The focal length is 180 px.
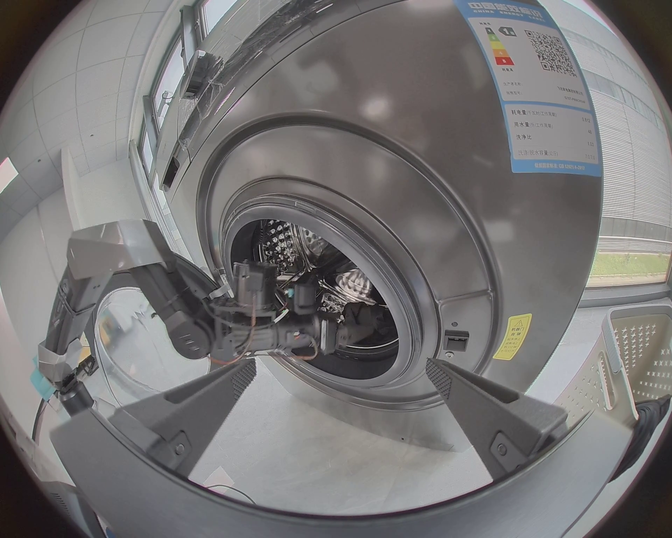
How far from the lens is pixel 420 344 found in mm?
160

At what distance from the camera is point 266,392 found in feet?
2.076

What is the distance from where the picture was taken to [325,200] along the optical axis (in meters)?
0.136

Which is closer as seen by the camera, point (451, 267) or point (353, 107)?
point (353, 107)

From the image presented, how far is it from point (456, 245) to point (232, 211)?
235 millimetres

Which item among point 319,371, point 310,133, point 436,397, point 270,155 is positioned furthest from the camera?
point 319,371

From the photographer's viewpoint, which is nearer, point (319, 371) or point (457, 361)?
point (457, 361)

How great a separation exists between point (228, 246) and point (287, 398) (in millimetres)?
635

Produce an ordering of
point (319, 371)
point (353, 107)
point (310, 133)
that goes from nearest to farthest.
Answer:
point (353, 107) → point (310, 133) → point (319, 371)

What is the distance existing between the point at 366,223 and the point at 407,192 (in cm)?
3.8

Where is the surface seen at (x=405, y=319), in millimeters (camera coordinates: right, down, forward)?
(62, 46, 153)

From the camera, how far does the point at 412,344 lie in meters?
0.165

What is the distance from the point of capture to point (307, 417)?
0.507 metres

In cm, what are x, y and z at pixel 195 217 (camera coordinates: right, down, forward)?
(-23.2, -8.4, 25.0)

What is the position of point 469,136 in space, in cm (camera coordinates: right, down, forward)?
(6.9, -6.7, 6.7)

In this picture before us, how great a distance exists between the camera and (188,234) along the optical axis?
0.309 metres

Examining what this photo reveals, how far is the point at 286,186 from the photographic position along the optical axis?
146mm

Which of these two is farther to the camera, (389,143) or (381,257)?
(381,257)

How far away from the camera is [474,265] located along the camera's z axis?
10.2cm

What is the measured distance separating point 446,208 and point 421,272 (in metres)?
0.051

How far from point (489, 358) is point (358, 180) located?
0.614 ft

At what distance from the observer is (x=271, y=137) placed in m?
0.124

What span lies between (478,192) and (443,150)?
3.0cm
